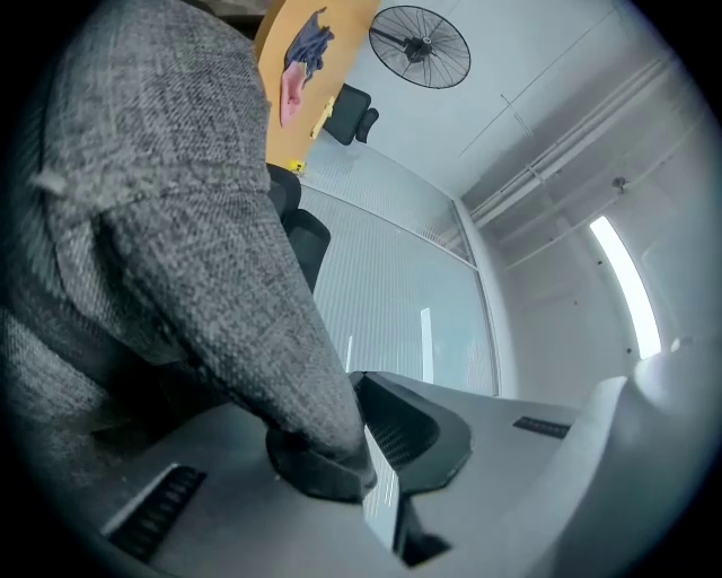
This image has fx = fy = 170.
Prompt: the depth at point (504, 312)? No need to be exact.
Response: About 1.39m from the camera.

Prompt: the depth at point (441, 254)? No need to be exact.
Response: About 1.21m from the camera.

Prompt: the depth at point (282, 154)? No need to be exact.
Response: About 0.48m from the camera.

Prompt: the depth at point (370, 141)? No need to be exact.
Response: About 1.42m from the camera.

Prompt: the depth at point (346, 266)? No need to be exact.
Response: About 0.79m from the camera.

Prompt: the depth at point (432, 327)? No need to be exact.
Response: About 0.89m from the camera.

